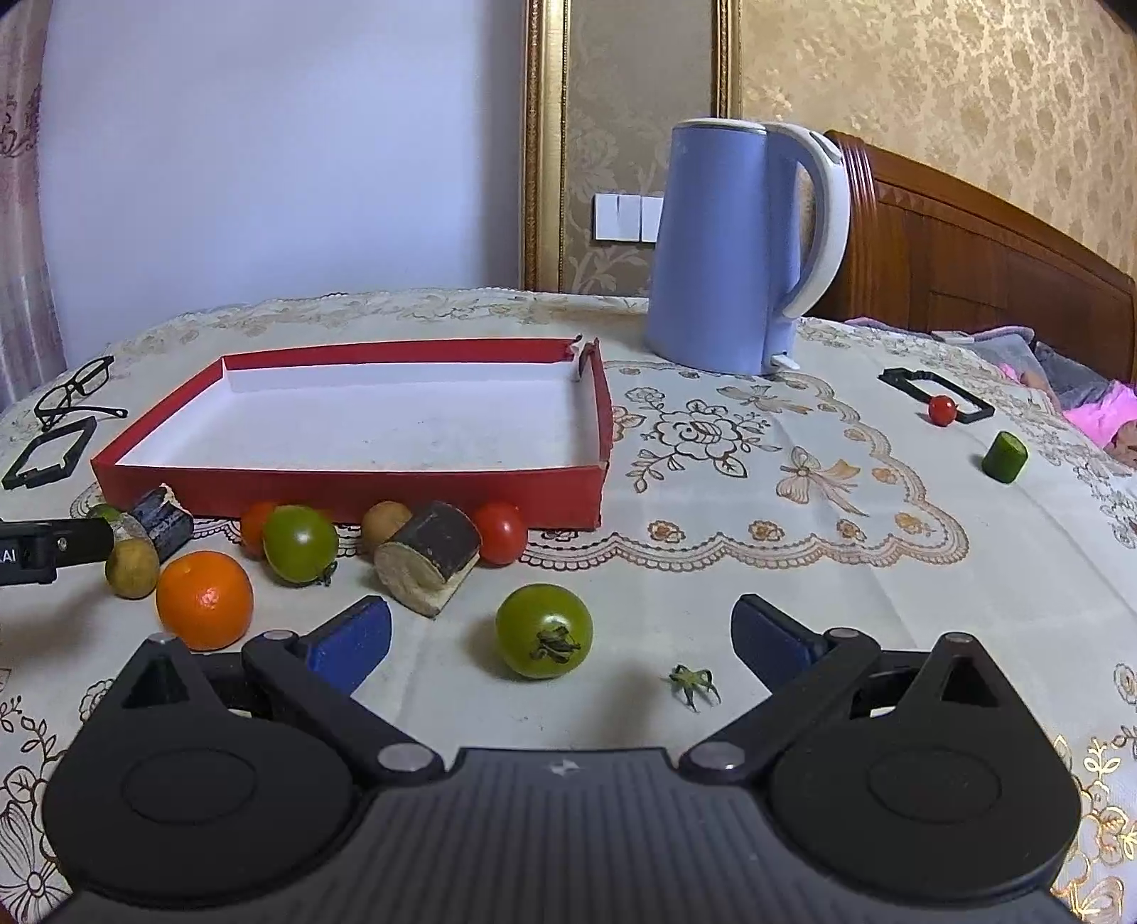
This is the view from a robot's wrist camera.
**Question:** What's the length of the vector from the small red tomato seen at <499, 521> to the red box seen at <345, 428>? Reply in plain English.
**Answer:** As the crow flies, the small red tomato seen at <499, 521> to the red box seen at <345, 428> is 16.8 cm.

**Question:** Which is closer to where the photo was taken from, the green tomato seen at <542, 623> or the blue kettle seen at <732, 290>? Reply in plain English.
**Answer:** Out of the green tomato seen at <542, 623> and the blue kettle seen at <732, 290>, closest to the camera is the green tomato.

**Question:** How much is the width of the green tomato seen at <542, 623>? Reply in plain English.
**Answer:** To grasp the green tomato seen at <542, 623>, the gripper must open about 3.1 cm.

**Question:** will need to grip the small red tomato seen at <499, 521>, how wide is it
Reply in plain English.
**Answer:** The width of the small red tomato seen at <499, 521> is 2.0 cm.

